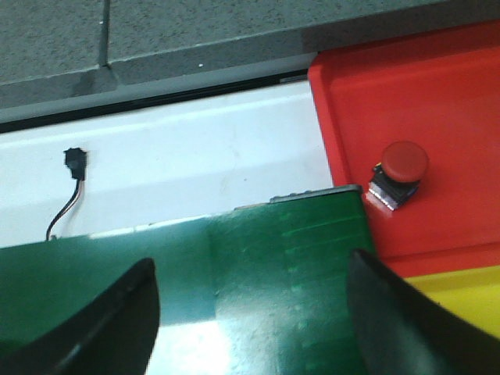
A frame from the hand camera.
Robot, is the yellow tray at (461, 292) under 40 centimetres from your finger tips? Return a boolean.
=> true
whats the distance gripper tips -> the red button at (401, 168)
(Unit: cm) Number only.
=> 24.3
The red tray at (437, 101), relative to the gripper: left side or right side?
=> right
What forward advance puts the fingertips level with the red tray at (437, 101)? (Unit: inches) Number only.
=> 13.0
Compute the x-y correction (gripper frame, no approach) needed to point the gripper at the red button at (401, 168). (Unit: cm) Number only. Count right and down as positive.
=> [12.4, 3.4]
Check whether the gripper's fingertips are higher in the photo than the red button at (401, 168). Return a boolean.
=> false
